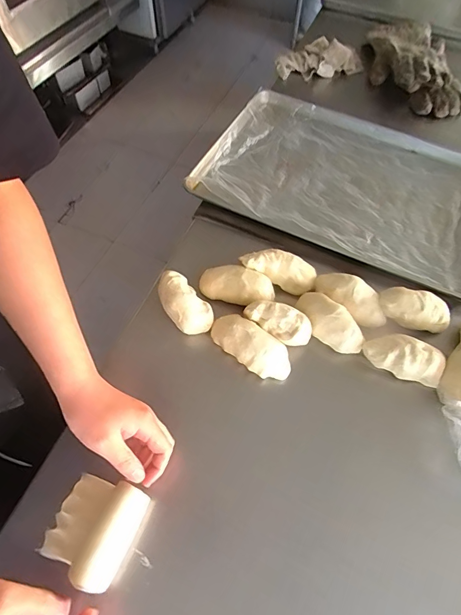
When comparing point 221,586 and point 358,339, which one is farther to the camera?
point 358,339

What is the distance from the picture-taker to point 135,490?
1.461ft

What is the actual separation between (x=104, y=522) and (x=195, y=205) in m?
1.56

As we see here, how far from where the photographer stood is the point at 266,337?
0.56 m

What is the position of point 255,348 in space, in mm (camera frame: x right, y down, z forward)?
(36, 60, 545)

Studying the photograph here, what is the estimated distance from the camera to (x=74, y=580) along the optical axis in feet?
1.30

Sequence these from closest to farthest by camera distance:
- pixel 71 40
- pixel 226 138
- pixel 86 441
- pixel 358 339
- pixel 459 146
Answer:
pixel 86 441 < pixel 358 339 < pixel 226 138 < pixel 459 146 < pixel 71 40

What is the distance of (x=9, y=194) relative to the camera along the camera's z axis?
15.10 inches

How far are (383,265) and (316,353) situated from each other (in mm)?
216

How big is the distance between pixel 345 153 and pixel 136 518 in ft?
2.71

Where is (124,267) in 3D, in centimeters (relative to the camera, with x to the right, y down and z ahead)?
(-49.0, -18.3, 175.0)

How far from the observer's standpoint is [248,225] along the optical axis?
740 millimetres

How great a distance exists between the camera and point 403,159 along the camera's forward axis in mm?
864

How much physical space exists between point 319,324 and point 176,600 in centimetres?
40.3

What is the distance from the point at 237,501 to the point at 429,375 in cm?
33.2

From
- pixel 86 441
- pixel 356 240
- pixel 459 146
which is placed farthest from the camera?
pixel 459 146

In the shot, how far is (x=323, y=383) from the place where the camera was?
59.8cm

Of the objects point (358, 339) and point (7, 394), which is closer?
point (7, 394)

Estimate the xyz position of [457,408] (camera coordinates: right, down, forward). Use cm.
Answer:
(30.8, 13.7, 49.8)

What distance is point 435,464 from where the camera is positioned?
526 mm

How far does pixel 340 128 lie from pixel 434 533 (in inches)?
33.22

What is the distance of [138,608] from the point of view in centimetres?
42.7

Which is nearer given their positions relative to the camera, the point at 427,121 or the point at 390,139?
the point at 390,139
